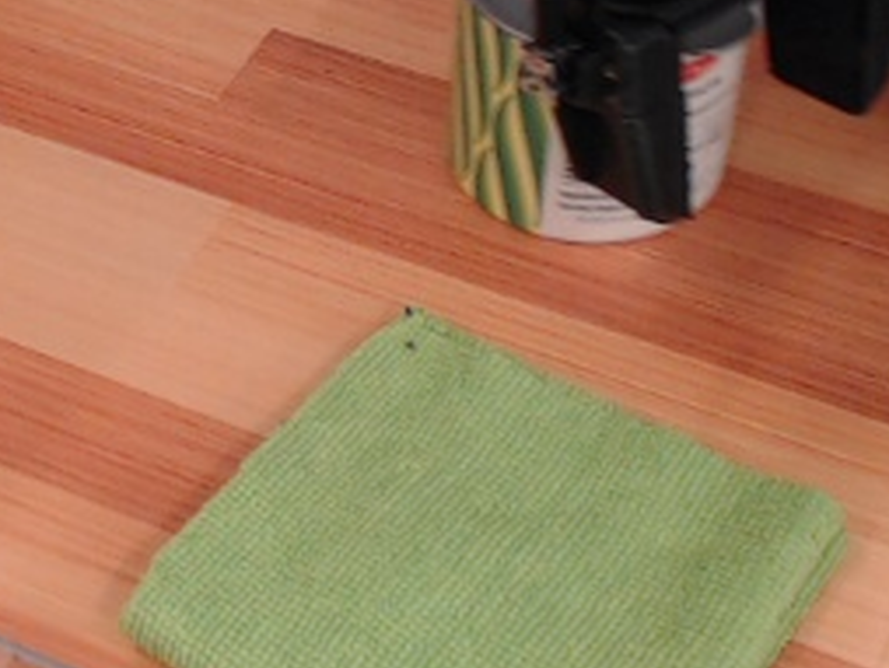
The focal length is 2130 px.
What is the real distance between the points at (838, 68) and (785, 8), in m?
0.018
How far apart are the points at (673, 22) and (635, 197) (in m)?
0.036
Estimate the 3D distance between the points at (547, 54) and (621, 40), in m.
0.014
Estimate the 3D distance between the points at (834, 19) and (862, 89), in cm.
1.6
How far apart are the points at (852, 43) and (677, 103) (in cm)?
5.7
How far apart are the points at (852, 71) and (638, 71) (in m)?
0.073
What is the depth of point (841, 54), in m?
0.455
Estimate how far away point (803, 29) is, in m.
0.462
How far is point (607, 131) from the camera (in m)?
0.435
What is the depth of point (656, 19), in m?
0.406
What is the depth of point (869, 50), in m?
0.448
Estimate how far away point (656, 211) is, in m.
0.432
